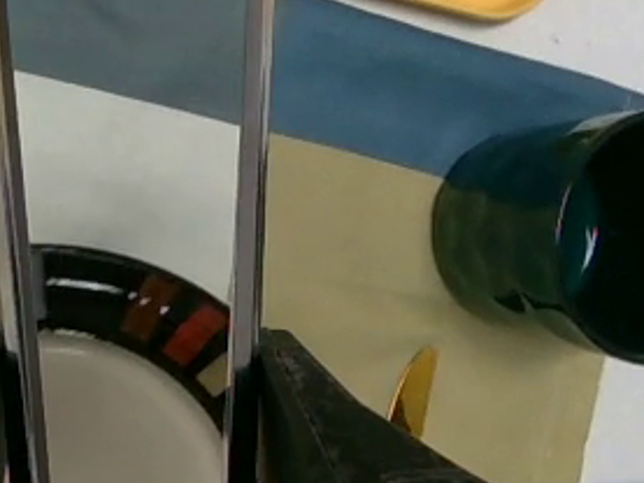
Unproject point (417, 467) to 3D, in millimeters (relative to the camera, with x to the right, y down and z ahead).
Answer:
(9, 22, 90)

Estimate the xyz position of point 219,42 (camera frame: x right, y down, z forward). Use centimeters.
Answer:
(-4.0, -7.6, 35.0)

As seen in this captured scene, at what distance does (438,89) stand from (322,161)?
0.059m

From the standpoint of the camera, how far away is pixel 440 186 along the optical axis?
0.396 m

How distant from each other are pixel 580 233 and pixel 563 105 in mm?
55

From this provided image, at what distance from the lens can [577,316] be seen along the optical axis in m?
0.329

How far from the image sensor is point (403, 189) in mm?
388

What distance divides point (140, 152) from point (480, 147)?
14.2cm

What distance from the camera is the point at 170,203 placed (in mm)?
345

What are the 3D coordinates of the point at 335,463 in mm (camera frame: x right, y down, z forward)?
(1, 22, 91)

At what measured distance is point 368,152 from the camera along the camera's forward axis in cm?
37.9

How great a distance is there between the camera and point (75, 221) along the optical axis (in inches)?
12.98

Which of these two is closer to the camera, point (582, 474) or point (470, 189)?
point (470, 189)

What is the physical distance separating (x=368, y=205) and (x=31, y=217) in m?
0.137

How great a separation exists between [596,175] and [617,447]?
129 mm

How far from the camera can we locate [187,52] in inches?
13.56

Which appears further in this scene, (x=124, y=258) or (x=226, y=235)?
(x=226, y=235)

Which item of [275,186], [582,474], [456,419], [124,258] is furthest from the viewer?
[582,474]

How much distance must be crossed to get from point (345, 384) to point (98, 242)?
11.9 centimetres

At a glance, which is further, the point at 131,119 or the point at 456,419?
the point at 456,419

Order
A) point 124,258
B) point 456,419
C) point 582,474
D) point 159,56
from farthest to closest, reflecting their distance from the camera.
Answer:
1. point 582,474
2. point 456,419
3. point 159,56
4. point 124,258

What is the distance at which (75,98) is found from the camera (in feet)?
1.074

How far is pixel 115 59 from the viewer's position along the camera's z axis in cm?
33.3
